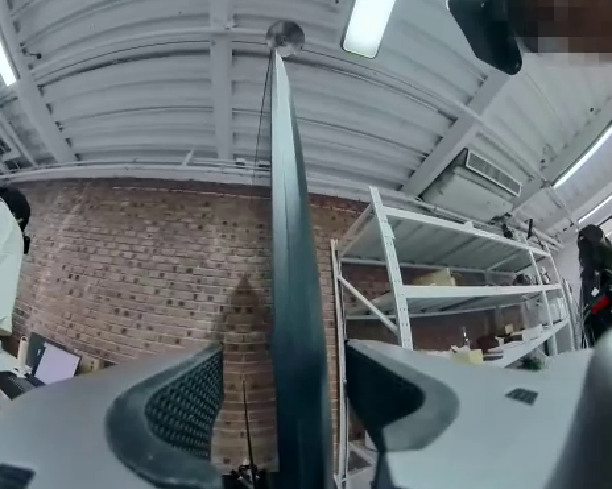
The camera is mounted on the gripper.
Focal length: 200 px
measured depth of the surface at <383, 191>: 1.9m
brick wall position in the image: <115, 270>
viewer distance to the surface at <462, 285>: 1.1m
